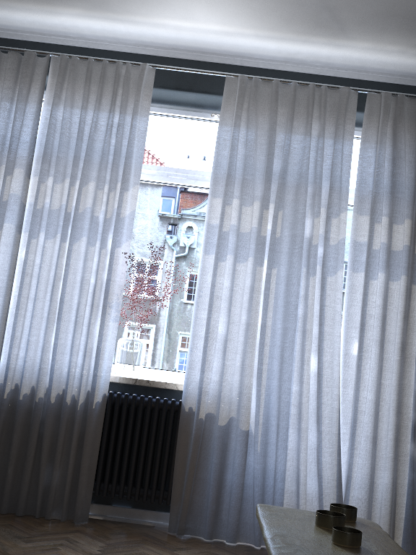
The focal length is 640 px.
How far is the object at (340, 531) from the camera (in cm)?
153.7
